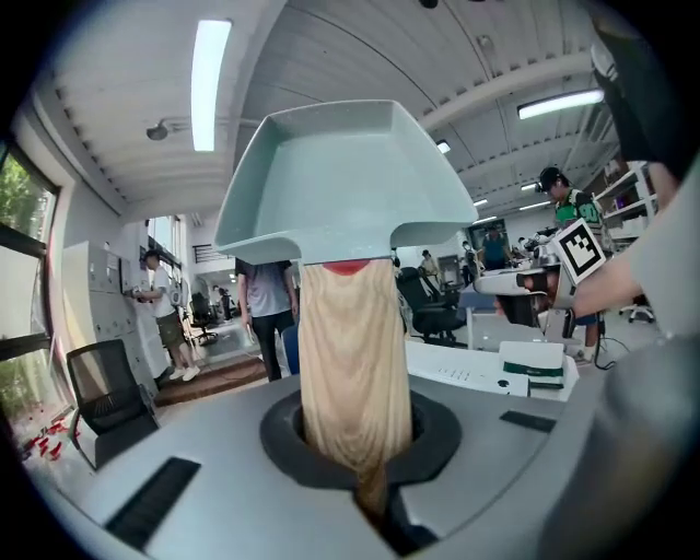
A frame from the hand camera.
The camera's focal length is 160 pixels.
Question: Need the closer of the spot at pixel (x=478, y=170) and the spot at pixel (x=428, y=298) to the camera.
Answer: The spot at pixel (x=428, y=298)

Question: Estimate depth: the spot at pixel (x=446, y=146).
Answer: About 159 centimeters

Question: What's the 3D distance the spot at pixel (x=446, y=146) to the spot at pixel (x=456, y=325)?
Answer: About 218 centimeters

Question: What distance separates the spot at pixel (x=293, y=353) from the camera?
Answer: About 97 centimeters

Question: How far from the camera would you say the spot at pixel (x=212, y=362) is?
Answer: About 199 centimeters

